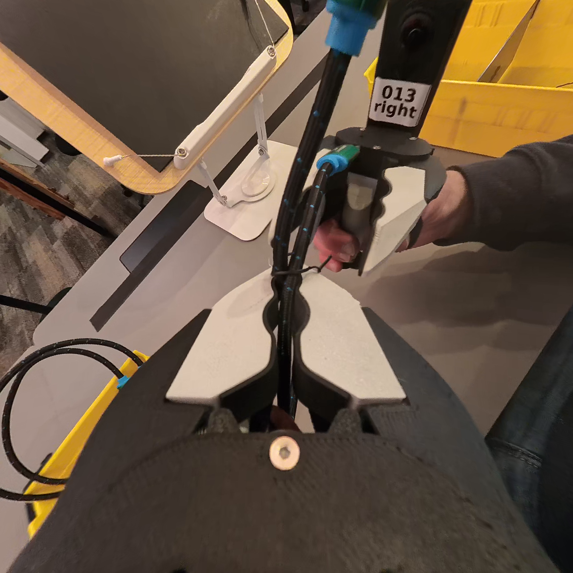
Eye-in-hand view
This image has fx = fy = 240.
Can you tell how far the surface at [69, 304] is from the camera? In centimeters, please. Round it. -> 57 cm
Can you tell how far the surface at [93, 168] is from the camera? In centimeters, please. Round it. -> 238 cm
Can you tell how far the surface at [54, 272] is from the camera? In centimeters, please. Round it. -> 191 cm
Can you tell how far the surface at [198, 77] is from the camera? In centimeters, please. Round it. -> 32 cm
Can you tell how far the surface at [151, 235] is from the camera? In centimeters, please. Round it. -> 56 cm
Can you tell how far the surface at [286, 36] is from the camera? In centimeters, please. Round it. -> 35 cm
